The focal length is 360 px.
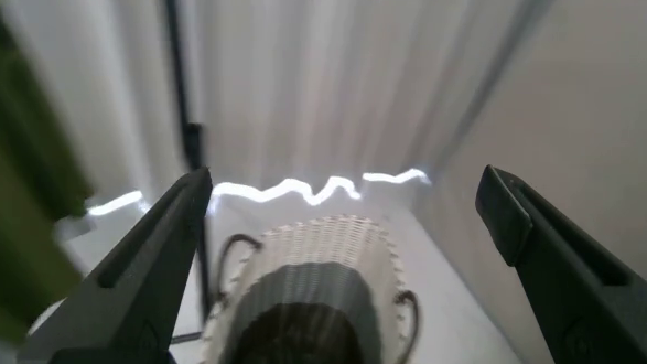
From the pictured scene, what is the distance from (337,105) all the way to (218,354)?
85.9cm

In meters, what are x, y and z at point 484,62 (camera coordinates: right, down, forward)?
(0.584, -0.436, 1.303)

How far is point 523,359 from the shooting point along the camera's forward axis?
110.7 cm

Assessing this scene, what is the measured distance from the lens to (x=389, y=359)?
2.224 ft

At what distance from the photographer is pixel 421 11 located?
109.4cm

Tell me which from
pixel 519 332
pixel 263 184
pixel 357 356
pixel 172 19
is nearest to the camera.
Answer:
pixel 172 19

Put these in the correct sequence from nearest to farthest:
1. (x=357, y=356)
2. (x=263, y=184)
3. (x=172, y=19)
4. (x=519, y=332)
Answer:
(x=172, y=19)
(x=357, y=356)
(x=519, y=332)
(x=263, y=184)

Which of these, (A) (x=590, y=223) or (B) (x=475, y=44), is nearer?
(A) (x=590, y=223)

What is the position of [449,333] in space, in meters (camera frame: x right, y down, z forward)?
(0.406, 0.490, 1.151)

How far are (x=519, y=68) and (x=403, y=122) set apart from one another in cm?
41.8

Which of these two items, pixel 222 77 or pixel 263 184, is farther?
pixel 263 184

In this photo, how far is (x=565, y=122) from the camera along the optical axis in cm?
100.8

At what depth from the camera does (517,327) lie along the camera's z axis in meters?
1.120

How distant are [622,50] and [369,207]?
94.4 cm

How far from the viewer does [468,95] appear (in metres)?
1.389

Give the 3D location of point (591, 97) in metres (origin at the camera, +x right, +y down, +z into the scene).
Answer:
(0.708, -0.223, 0.947)

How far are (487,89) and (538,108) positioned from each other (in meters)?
0.265

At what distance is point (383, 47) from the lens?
113.3cm

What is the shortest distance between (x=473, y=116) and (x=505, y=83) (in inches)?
6.53

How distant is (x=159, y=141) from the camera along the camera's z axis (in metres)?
1.137

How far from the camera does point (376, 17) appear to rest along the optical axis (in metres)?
1.057

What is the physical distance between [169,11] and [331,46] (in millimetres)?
777

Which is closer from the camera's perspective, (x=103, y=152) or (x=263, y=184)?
(x=103, y=152)
